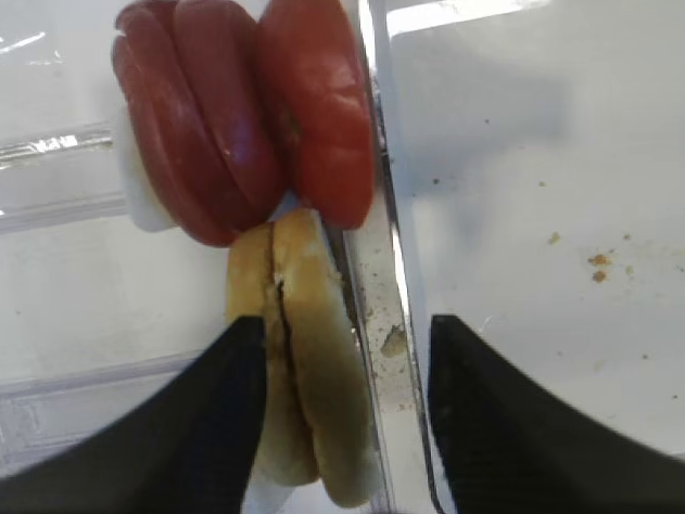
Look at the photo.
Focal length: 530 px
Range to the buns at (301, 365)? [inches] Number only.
5.1
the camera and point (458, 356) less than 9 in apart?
yes
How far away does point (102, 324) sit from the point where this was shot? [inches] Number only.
9.0
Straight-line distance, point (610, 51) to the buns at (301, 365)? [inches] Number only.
6.5
